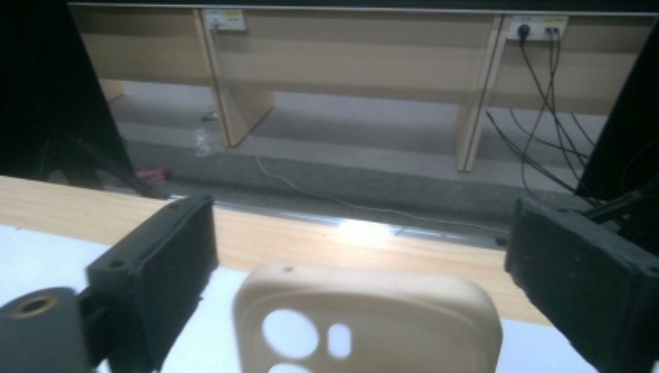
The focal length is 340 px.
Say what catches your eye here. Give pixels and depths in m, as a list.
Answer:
- beige phone case (366,327): 0.100 m

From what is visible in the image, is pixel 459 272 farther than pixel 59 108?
No

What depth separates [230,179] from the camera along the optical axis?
1.63 meters

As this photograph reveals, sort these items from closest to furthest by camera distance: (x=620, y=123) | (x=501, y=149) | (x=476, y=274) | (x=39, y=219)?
(x=476, y=274) → (x=39, y=219) → (x=620, y=123) → (x=501, y=149)

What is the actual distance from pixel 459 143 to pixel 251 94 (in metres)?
1.15

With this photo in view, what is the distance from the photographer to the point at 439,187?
150.0 centimetres

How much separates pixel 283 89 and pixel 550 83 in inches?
43.20

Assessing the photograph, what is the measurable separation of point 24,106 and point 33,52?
200 millimetres

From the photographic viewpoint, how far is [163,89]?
8.374 feet

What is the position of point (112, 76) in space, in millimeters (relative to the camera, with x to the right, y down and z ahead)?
(-1135, -575, 1757)

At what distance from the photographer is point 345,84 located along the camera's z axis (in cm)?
151.5

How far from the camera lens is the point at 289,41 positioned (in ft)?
4.74

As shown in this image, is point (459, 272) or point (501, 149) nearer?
point (459, 272)

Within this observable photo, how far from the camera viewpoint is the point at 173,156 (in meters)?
1.77

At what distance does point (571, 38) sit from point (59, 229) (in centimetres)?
148.9

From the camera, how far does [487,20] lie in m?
1.23

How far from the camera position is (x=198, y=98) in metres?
2.40

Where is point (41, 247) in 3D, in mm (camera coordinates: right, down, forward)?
(-298, 63, 347)
